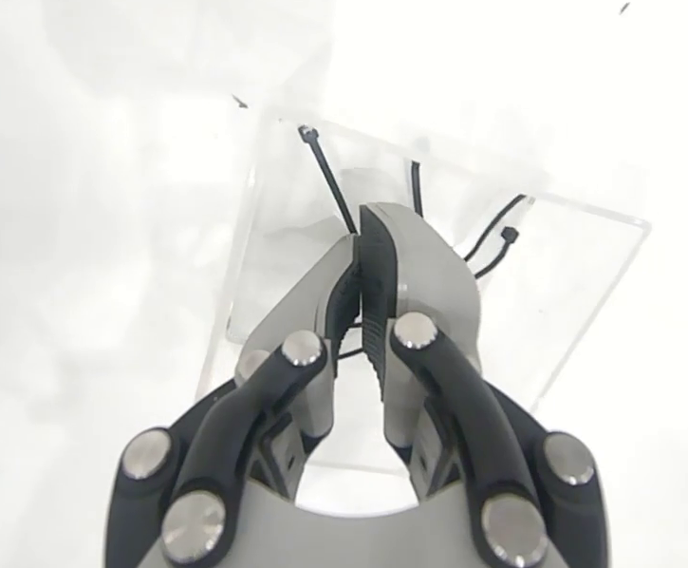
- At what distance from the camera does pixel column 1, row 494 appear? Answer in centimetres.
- That's 18.8 centimetres.
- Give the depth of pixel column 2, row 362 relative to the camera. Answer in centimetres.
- That's 15.4 centimetres.
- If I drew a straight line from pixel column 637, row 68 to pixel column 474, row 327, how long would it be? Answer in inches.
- 3.8 inches
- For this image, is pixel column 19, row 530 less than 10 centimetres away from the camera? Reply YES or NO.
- NO
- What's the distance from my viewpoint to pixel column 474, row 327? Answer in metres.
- Looks like 0.093 metres.
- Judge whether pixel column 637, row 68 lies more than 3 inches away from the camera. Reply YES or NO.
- YES
